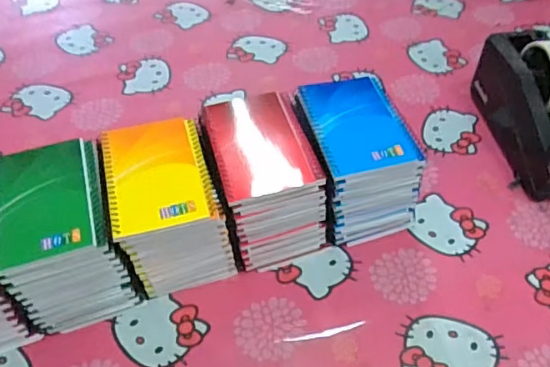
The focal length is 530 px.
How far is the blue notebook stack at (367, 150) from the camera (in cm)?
56.5
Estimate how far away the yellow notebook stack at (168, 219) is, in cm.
52.2
